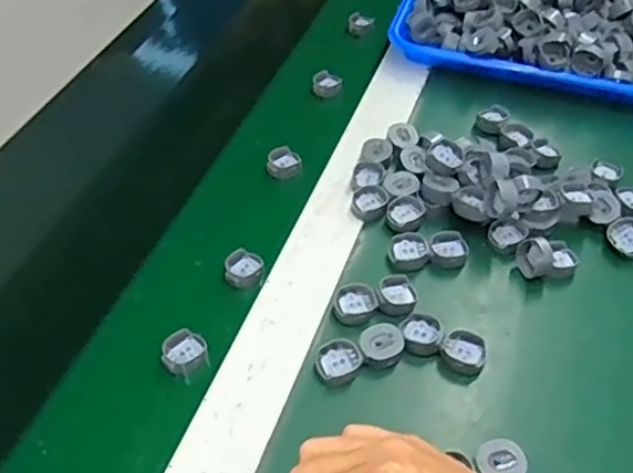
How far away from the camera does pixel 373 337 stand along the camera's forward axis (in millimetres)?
434

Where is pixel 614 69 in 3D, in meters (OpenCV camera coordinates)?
(0.271, -0.152, 0.610)

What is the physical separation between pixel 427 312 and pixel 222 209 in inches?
7.71

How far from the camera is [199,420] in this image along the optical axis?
16.12 inches

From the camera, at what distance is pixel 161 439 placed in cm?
41.0

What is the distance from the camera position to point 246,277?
48.7 cm

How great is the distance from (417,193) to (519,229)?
8.2 centimetres

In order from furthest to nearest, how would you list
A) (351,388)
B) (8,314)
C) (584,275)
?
(8,314), (584,275), (351,388)

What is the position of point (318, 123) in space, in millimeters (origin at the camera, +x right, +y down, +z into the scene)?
(2, -103, 608)

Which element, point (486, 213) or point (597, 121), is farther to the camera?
point (597, 121)

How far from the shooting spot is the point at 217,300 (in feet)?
1.670

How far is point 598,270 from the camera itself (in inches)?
19.50

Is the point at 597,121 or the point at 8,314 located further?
the point at 8,314

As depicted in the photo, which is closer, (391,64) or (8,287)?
(391,64)

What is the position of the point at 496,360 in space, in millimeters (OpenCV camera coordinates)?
(118, 82, 439)

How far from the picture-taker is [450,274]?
0.490 m

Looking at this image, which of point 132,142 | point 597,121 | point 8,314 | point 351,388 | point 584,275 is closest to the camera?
point 351,388

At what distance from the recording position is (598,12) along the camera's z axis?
656 mm

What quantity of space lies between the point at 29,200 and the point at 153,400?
649 mm

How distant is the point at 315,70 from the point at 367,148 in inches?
5.88

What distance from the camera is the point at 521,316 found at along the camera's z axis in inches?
18.20

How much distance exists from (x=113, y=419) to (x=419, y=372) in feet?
0.654

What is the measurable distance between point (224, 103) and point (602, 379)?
113.4 cm
